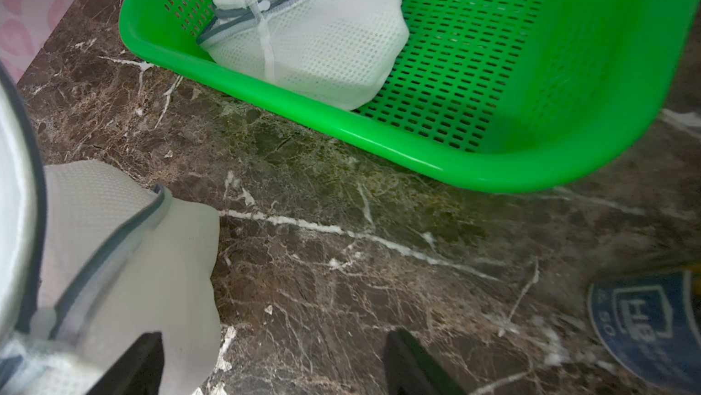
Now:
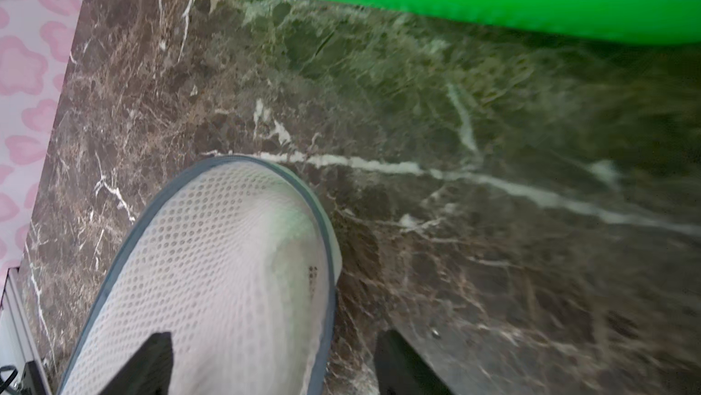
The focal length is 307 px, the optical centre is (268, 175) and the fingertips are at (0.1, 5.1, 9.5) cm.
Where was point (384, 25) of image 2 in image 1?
[322, 142]
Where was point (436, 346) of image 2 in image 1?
[350, 343]
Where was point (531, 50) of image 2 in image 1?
[396, 172]
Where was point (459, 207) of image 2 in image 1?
[363, 254]
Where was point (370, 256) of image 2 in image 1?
[309, 286]
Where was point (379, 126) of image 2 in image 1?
[318, 201]
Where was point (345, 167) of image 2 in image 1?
[294, 226]
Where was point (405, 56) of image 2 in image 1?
[334, 162]
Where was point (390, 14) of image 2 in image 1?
[326, 136]
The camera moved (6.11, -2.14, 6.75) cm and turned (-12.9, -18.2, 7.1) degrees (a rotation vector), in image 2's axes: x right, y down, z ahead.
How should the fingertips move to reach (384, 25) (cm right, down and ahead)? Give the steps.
Match in image 1: (322, 142)
Lens distortion: small
With the camera's turn undone = (322, 142) rotated by (12.9, 18.2, -7.1) degrees = (429, 45)
Shift in x = 429 - 384 = 45 px
Pixels from centre = 429 - 268 = 161 px
Depth = (focal length * move right - pixels from centre * move ahead) / shift = (307 * 6.11 - 161 * 6.75) / 45 = (1875.77 - 1086.75) / 45 = 789.02 / 45 = 17.5 cm
Right of the camera ≈ 6.6 cm
Down from the camera ≈ -8.0 cm
Offset = (right, down, depth) - fingertips = (6.6, -8.0, 17.5) - (0.1, 5.1, 9.5) = (6.5, -13.1, 8.0) cm
Between the fingers? no
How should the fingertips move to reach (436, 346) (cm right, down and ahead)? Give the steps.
Match in image 1: (350, 343)
Lens distortion: small
With the camera's turn undone = (350, 343) rotated by (12.9, 18.2, -7.1) degrees = (473, 262)
Shift in y = 262 - 346 = -84 px
Pixels from centre = 262 - 175 = 87 px
Depth = (focal length * move down - pixels from centre * move ahead) / shift = (307 * (-2.14) - 87 * 6.75) / (-84) = (-656.98 - 587.25) / (-84) = -1244.23 / (-84) = 14.8 cm
Right of the camera ≈ 8.1 cm
Down from the camera ≈ 7.7 cm
Offset = (right, down, depth) - fingertips = (8.1, 7.7, 14.8) - (0.1, 5.1, 9.5) = (8.0, 2.6, 5.3) cm
Between the fingers? no
